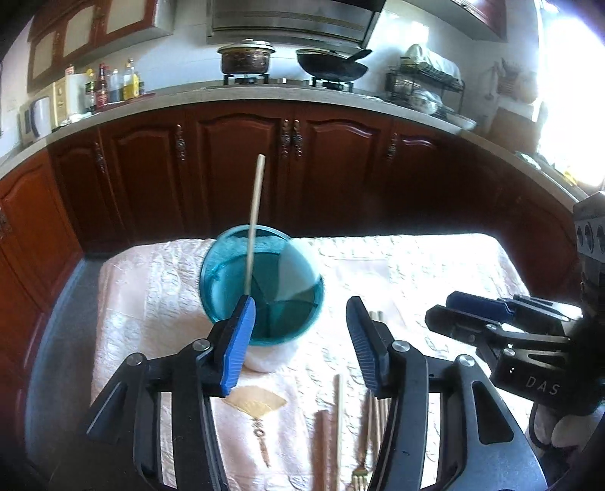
Is the surface at (x=444, y=199) set back farther from the camera than the surface at (x=491, y=243)?
a. No
b. Yes
b.
Pick the nearer of the surface at (x=277, y=191) and the surface at (x=309, y=447).
a. the surface at (x=309, y=447)
b. the surface at (x=277, y=191)
a.
If I drew a straight line from the surface at (x=309, y=447) to the surface at (x=357, y=258), how long would it be?
a. 0.522 m
b. 0.287 m
c. 0.947 m
b.
Is the camera more than 0.09 m away from the surface at (x=396, y=379)?
a. No
b. Yes
a.
How distant is the surface at (x=277, y=191) from the surface at (x=396, y=379)?
a. 0.926 m
b. 0.591 m
a.
